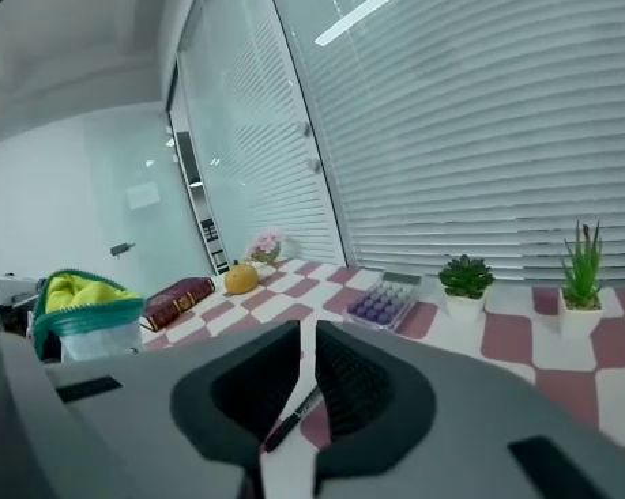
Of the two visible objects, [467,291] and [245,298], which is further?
[245,298]

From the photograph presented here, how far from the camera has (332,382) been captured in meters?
0.096

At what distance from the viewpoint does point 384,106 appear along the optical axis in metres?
0.326

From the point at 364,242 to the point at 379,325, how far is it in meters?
0.267

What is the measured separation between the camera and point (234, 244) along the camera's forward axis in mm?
1161

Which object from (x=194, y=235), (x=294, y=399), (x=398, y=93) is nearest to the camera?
(x=294, y=399)

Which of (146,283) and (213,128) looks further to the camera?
(146,283)

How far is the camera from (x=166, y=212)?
1.680 meters

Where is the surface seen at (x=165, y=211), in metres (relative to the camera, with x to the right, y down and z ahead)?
(-1.386, -0.327, 1.671)

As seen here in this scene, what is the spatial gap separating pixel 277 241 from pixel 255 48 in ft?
2.159

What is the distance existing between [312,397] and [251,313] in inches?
10.25

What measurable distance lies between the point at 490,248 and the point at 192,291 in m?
0.701

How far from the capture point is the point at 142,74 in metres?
1.293

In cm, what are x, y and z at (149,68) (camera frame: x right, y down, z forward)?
(-175.4, -184.9, 131.7)

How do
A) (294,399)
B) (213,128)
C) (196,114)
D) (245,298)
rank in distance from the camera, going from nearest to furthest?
(294,399) → (245,298) → (213,128) → (196,114)

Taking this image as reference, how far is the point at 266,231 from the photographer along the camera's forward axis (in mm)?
674

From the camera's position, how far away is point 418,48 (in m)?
0.226

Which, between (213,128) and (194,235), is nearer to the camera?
(213,128)

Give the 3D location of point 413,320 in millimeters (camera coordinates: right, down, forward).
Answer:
(149, 108, 286)

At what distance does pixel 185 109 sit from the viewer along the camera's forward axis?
42.90 inches

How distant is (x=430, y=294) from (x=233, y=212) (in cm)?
97.1

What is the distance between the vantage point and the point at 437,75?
0.765ft

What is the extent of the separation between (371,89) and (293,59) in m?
0.238
